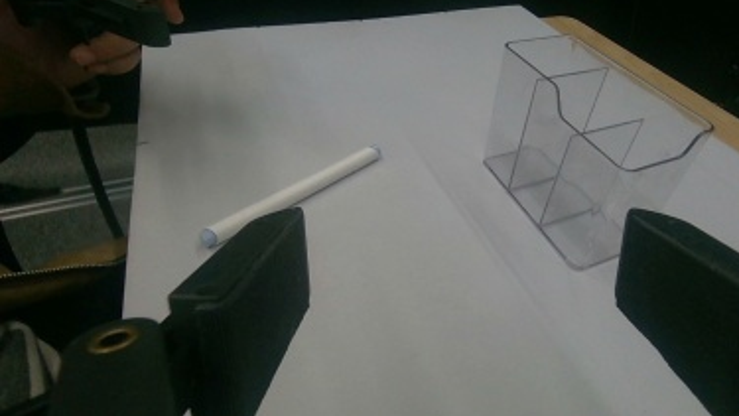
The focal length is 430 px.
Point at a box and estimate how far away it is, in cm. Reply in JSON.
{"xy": [596, 140], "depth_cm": 26.3}
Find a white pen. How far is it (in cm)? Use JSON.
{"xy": [335, 172], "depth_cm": 32.3}
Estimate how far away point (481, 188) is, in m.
0.338
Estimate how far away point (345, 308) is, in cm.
25.0
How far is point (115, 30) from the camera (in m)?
0.252
